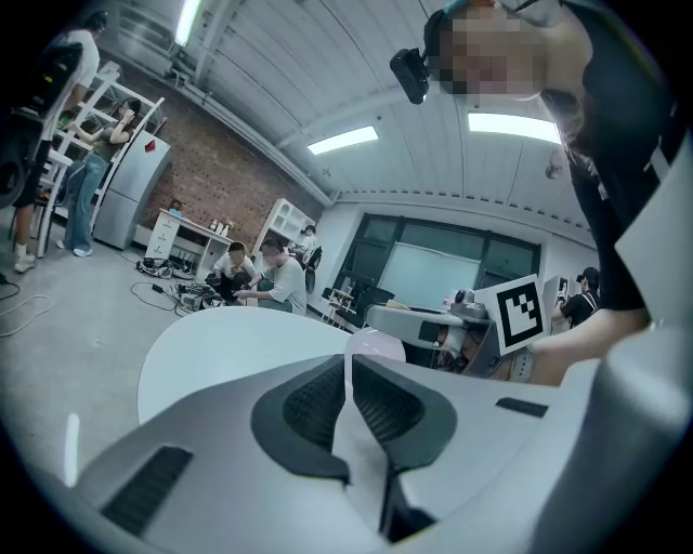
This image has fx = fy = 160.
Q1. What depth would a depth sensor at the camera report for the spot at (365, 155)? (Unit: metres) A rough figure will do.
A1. Roughly 2.3 metres.

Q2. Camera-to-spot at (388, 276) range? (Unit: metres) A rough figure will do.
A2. Roughly 3.1 metres.

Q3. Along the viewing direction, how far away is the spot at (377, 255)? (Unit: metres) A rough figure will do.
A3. Roughly 3.4 metres.

